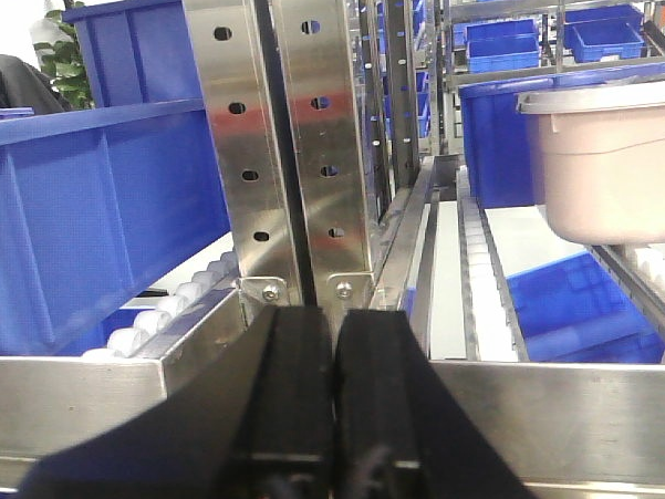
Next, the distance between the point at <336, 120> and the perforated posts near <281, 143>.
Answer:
Approximately 1.8 in.
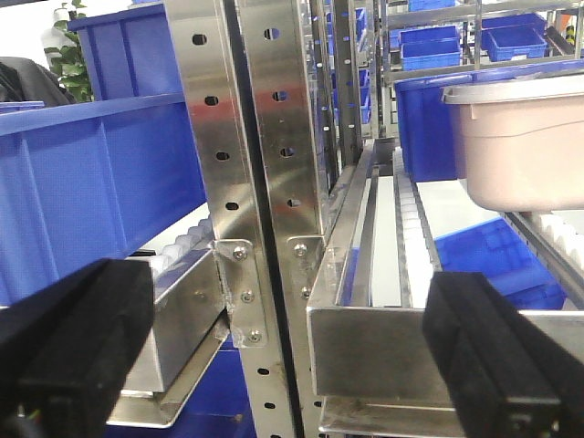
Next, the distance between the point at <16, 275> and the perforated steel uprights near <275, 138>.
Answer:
Approximately 9.1 in.
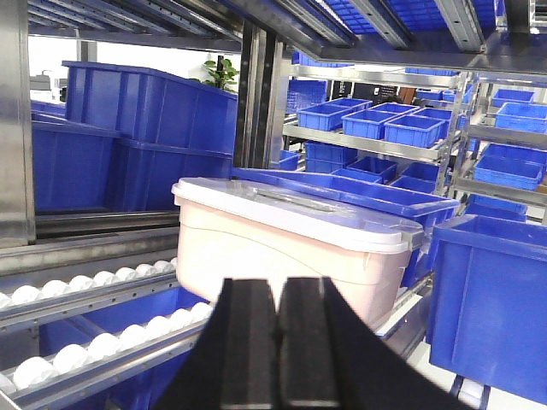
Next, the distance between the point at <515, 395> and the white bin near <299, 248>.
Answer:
Approximately 11.1 in.
